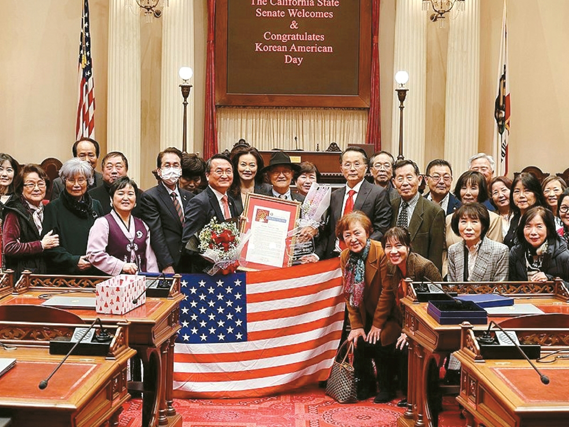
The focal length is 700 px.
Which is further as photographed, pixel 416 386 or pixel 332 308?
pixel 332 308

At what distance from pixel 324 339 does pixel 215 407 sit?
1.00 meters

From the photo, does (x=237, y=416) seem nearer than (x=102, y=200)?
Yes

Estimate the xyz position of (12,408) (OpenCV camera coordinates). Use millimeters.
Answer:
(-929, 666, 2414)

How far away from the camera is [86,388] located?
2.55 metres

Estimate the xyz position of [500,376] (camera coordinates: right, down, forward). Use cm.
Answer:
(85, 64, 276)

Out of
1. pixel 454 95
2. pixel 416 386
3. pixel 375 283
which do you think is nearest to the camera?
pixel 416 386

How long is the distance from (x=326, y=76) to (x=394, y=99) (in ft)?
4.55

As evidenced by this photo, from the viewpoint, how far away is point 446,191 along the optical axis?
6.14 m

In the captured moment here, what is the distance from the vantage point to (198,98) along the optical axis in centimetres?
1367

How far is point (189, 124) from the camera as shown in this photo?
12.8 m

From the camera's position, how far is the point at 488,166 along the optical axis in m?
6.82

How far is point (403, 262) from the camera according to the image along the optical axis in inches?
197

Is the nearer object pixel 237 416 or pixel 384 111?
pixel 237 416

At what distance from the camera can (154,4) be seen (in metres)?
12.7

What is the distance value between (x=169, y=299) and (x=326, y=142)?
986 centimetres

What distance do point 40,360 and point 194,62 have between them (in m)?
11.3

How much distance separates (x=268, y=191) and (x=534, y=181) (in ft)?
7.24

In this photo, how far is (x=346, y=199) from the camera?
19.0 ft

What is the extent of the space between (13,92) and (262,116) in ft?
15.1

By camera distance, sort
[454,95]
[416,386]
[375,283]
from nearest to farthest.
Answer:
[416,386], [375,283], [454,95]

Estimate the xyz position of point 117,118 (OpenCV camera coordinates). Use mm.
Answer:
(-2969, -1683, 12573)

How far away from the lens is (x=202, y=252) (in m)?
5.10
